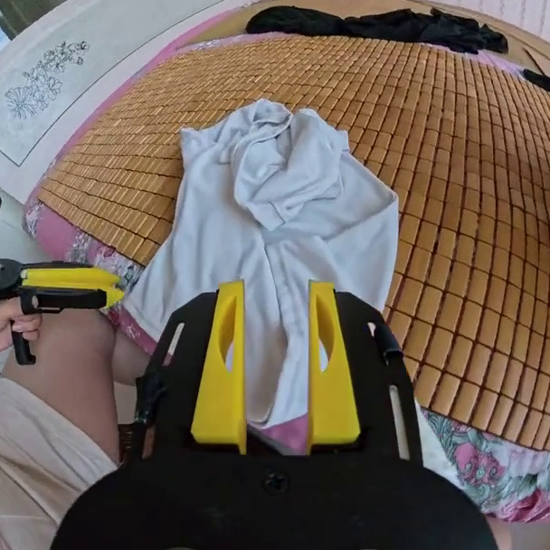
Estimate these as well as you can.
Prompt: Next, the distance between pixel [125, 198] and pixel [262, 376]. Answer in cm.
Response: Approx. 39.6 cm.

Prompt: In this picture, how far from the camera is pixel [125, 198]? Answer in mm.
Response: Approx. 408 mm.

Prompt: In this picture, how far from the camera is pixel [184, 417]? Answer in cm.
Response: Approx. 6.0 cm.

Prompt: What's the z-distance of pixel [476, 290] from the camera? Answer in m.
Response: Approx. 0.211 m.

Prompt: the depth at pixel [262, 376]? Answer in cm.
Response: Approx. 23.2 cm.

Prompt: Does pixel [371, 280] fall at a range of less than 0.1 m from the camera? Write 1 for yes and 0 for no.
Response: 0

